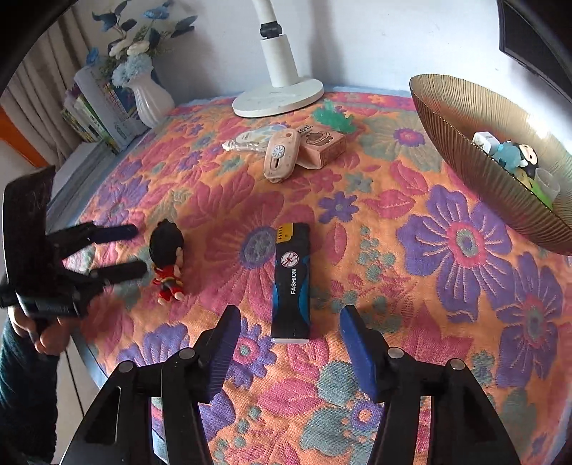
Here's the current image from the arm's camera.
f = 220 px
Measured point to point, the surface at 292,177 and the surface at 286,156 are 2 centimeters apart.
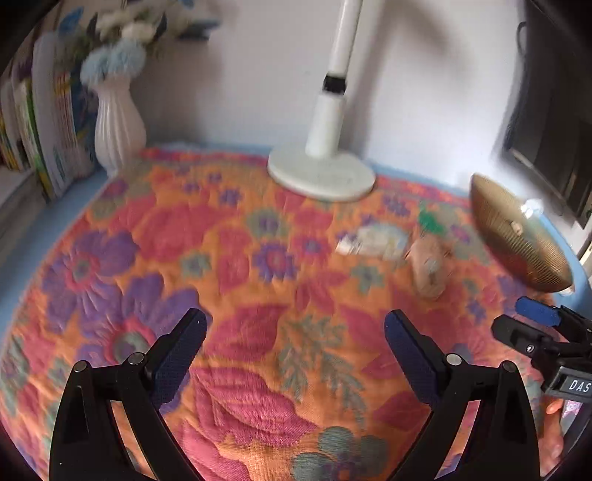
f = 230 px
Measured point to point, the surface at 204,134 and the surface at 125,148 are 16 centimeters apart.
